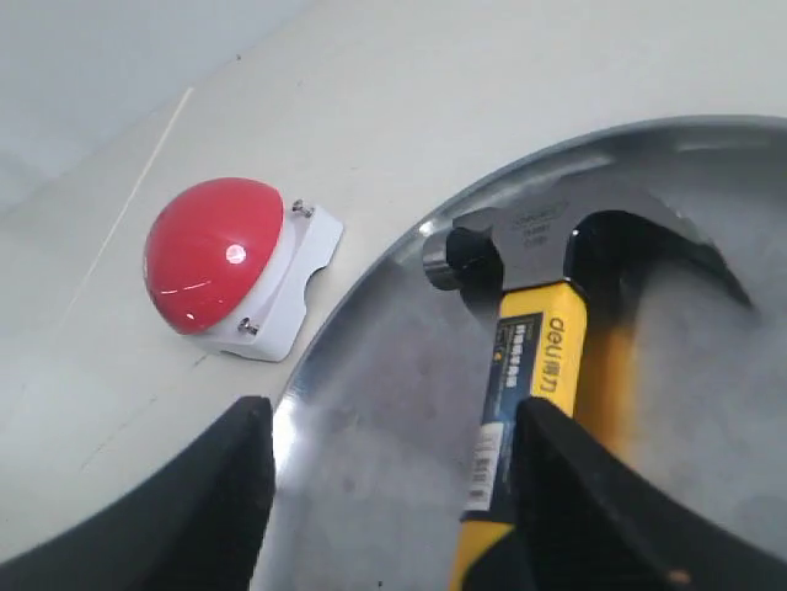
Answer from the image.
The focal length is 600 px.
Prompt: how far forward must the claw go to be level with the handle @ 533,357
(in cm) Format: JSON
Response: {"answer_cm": 4.2}

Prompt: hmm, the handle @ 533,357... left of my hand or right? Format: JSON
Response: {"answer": "right"}

